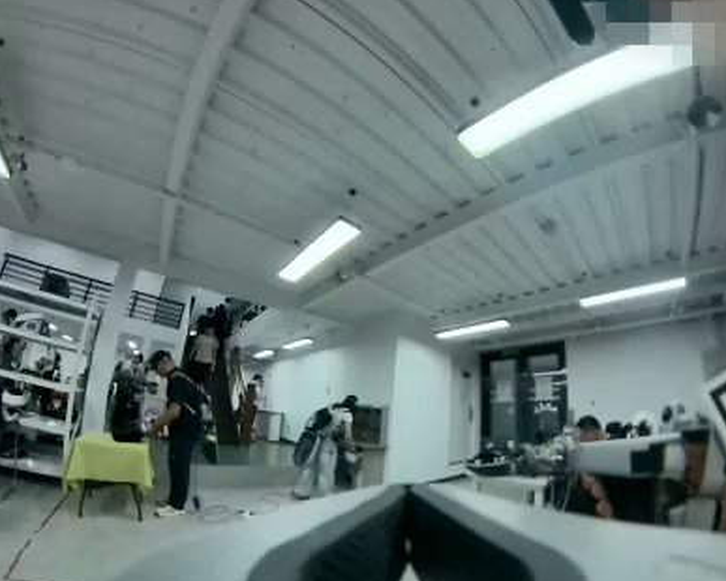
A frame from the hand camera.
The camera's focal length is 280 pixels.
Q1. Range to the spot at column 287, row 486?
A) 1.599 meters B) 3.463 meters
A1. B)

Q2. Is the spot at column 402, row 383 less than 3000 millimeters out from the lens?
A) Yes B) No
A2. B)

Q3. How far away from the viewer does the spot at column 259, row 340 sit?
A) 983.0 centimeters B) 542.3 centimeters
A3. B)

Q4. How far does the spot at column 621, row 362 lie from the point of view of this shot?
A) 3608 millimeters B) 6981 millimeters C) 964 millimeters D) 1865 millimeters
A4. A)

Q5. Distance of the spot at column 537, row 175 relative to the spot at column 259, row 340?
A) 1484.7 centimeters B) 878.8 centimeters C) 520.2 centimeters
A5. C)

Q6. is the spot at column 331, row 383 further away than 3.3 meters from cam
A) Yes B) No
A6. A)

